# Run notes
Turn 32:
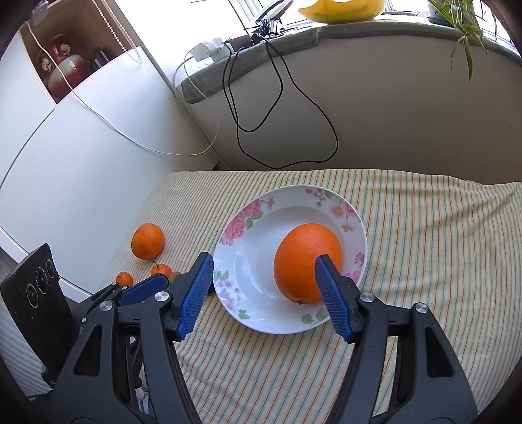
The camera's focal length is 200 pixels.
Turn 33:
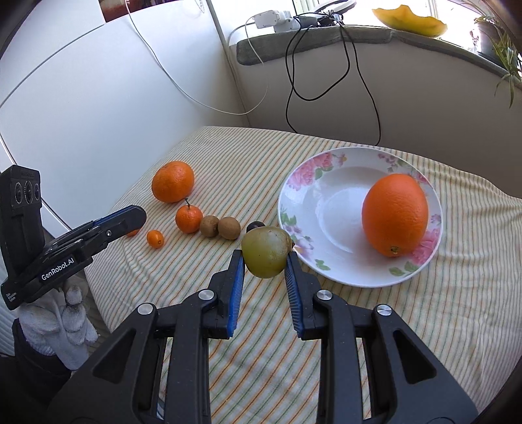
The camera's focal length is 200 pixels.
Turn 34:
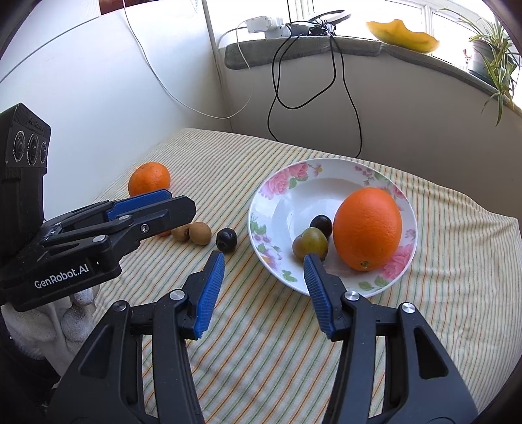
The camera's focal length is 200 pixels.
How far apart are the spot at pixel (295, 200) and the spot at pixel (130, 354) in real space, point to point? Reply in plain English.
The direct distance between the spot at pixel (295, 200) and the spot at pixel (130, 354) works out to 21.4 cm.

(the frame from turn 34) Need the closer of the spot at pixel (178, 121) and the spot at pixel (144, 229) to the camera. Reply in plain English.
Between the spot at pixel (178, 121) and the spot at pixel (144, 229), the one more in the foreground is the spot at pixel (144, 229).

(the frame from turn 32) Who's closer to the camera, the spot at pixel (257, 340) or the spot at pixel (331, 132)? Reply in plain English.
Of the spot at pixel (257, 340) and the spot at pixel (331, 132), nearest the camera position is the spot at pixel (257, 340).

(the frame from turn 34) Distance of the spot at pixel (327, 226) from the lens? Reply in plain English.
The spot at pixel (327, 226) lies at roughly 18.8 cm from the camera.

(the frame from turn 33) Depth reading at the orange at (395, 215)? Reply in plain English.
From where the picture was taken, the orange at (395, 215) is about 12.7 cm away.

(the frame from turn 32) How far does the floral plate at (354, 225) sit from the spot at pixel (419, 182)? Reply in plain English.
Straight-line distance, the spot at pixel (419, 182) to the floral plate at (354, 225): 12.1 cm.

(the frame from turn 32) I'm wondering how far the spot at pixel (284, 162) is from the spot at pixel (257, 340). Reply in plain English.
The actual distance between the spot at pixel (257, 340) and the spot at pixel (284, 162) is close to 49.0 cm.

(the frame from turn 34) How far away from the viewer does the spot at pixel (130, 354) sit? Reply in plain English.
The range from the camera to the spot at pixel (130, 354) is 4.5 cm.

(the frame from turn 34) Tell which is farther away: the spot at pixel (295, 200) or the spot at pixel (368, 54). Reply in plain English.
Of the two, the spot at pixel (295, 200) and the spot at pixel (368, 54), the farther is the spot at pixel (368, 54).

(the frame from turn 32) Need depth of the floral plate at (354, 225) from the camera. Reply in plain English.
The distance from the camera to the floral plate at (354, 225) is 18.9 cm.

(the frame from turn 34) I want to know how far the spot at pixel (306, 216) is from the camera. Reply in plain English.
The spot at pixel (306, 216) has a depth from the camera of 22.2 cm.

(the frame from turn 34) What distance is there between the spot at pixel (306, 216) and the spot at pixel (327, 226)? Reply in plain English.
The vector from the spot at pixel (306, 216) to the spot at pixel (327, 226) has a length of 3.8 cm.

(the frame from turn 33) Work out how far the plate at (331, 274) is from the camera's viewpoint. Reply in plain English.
The camera is separated from the plate at (331, 274) by 14.2 cm.

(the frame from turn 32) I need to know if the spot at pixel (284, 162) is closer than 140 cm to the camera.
yes

